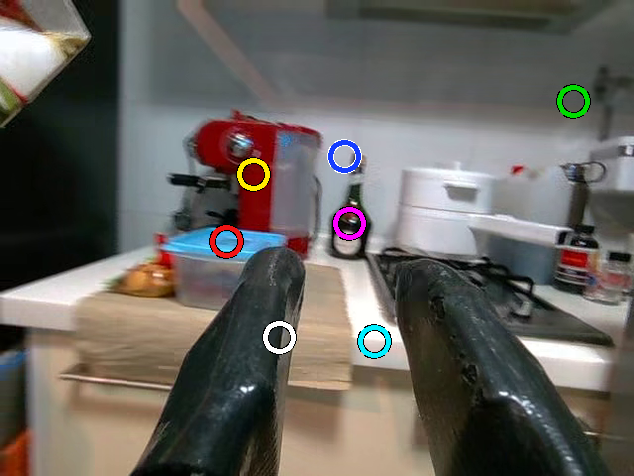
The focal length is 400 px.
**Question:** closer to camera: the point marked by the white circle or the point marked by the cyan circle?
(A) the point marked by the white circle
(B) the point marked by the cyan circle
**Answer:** A

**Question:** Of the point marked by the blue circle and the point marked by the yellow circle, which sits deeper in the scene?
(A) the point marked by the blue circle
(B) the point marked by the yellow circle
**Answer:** A

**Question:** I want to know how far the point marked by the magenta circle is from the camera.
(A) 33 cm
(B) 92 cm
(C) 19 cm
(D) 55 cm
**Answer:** B

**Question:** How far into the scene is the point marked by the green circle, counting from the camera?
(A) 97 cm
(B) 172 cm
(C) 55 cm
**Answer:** A

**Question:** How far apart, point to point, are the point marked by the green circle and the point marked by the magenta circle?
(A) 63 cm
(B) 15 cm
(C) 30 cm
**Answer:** A

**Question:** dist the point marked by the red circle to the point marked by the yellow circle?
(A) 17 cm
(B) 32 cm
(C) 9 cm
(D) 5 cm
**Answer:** B

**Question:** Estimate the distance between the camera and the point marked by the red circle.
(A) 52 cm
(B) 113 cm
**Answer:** A

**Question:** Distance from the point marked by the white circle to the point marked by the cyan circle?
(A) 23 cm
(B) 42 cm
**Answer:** B

